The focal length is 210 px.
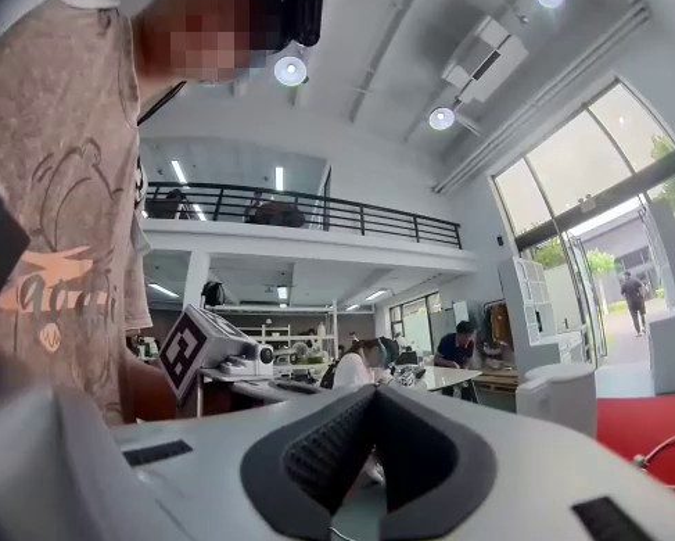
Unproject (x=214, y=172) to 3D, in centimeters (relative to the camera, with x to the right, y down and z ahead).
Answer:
(-269.7, -206.2, 407.3)

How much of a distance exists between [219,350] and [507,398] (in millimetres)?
2978

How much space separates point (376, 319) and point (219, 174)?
515.3 centimetres

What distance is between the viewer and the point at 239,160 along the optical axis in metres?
3.846

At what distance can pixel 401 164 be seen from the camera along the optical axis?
3.959 metres

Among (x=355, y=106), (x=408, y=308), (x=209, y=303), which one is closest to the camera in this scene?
(x=209, y=303)

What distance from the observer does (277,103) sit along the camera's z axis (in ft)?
11.804

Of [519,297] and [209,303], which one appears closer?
[519,297]

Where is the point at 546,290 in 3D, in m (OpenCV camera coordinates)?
(2.793, 0.268, 1.956)

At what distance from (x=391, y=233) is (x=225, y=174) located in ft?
12.195

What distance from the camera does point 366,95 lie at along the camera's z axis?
3.158 meters

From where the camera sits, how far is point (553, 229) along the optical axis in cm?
220.7

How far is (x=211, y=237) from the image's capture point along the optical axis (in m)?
2.670

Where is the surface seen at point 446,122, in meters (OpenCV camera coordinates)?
(1.733, -2.522, 2.763)

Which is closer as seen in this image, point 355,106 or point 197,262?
point 197,262

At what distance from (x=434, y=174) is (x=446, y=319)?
10.525 ft

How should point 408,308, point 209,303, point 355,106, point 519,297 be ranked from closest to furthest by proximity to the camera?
point 519,297, point 209,303, point 355,106, point 408,308

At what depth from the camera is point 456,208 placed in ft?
12.705

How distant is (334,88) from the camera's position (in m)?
3.166

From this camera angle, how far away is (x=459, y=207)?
150.20 inches

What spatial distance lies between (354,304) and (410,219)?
8.626ft

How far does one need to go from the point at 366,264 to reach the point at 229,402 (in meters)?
3.035
